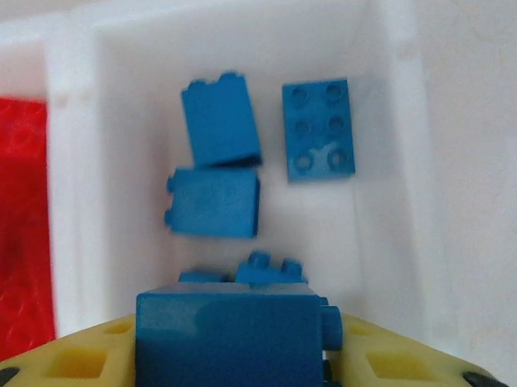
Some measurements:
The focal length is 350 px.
Tearing strips off a print of this image starting at its bottom, which of the blue lego at pixel x=315, y=107 or the blue brick at pixel x=215, y=201 is torn away first? Answer: the blue brick
In a NumPy image array indexed as img[row, col] with row 0 at the top, is the row index of the blue lego at pixel x=315, y=107 larger than that of the blue brick at pixel x=215, y=201? Answer: no
A person stands across from the camera looking straight at it. To that person, is the blue lego at pixel x=315, y=107 on the right or left side of the blue brick at pixel x=215, y=201? Answer: left
From the camera's view, does putting your hand on the right side of the blue lego at pixel x=315, y=107 and pushing move the blue lego at pixel x=315, y=107 toward the blue brick at pixel x=215, y=201? Answer: yes
